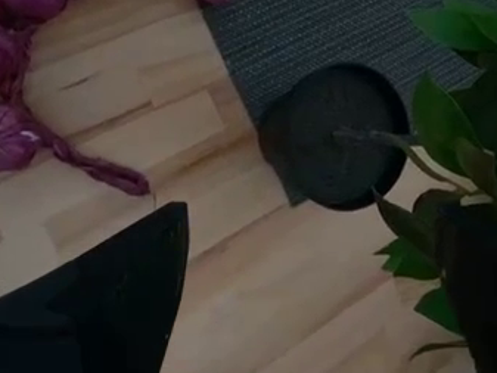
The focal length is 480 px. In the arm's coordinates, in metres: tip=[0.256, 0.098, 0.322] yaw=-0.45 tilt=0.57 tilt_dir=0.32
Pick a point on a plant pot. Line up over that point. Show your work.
Plant pot: at (335, 137)
Spot straight below the gripper: (126, 178)
Offset right in the picture: about 0.156 m
Offset up in the picture: about 0.033 m
Picture right, in the arm's axes = (cos(yaw), sin(yaw)) = (cos(-0.45), sin(-0.45)) = (0.900, -0.435)
Picture up, in the arm's axes = (-sin(yaw), cos(yaw)) = (0.435, 0.900)
Move = offset right * picture right + offset up * picture up = 0.156 * (0.900, -0.435) + 0.033 * (0.435, 0.900) = (0.155, -0.038) m
New position = tip + move = (0.256, 0.098) + (0.155, -0.038) = (0.411, 0.060) m
Distance to move = sqrt(0.155^2 + (-0.038)^2) = 0.160 m
Lined up before moving (within 0.02 m)? 0.160 >= 0.02, so no
